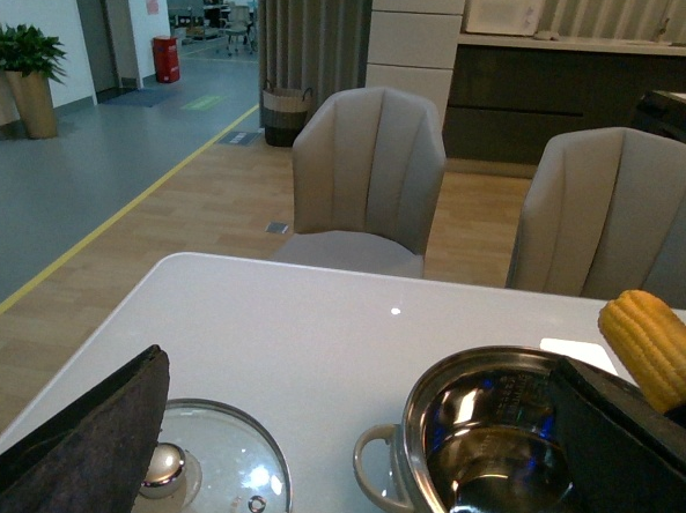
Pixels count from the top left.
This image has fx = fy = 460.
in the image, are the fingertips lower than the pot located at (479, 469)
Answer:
no
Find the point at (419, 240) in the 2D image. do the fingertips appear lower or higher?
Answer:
lower
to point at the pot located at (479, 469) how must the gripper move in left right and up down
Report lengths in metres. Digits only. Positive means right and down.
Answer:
0.14, 0.30
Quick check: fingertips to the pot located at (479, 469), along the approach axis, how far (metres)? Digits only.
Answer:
0.20
